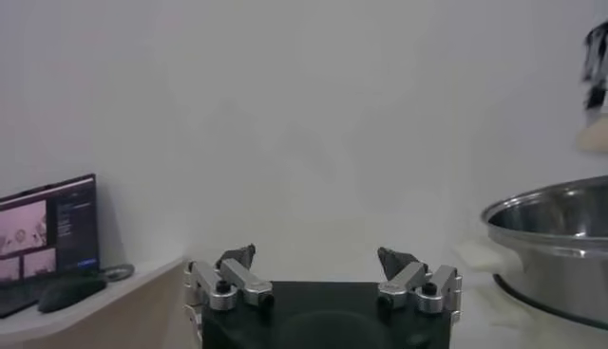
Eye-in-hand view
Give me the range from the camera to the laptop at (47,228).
80.2 centimeters
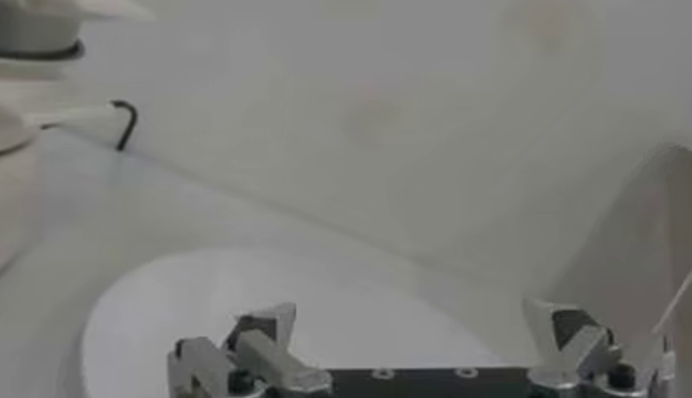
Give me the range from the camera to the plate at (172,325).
37.6 centimeters
